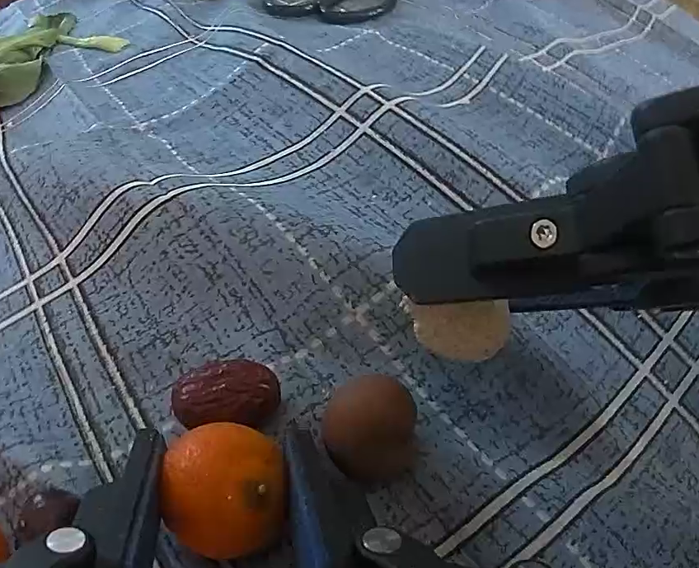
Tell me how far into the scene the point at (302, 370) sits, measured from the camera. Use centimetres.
around 14.5 centimetres
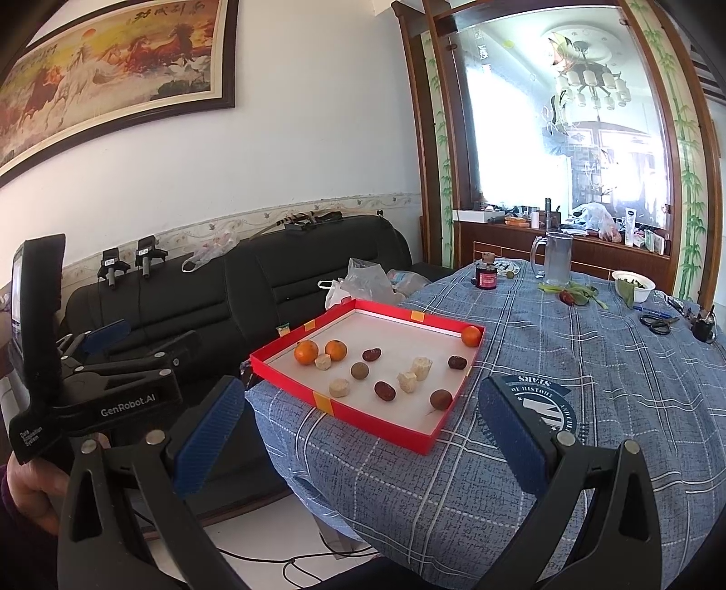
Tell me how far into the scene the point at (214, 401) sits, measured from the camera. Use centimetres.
around 8.7 centimetres
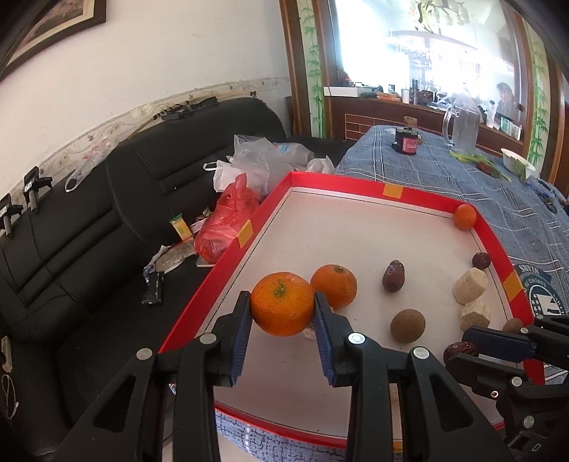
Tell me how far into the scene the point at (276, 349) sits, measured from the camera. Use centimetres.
around 12.3 centimetres
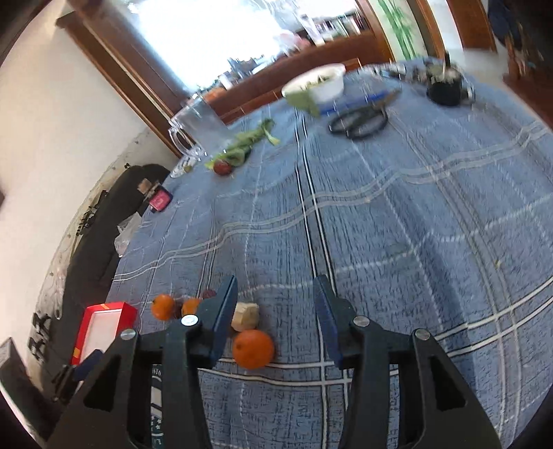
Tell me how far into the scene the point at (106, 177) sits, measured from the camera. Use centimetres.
around 114.9 centimetres
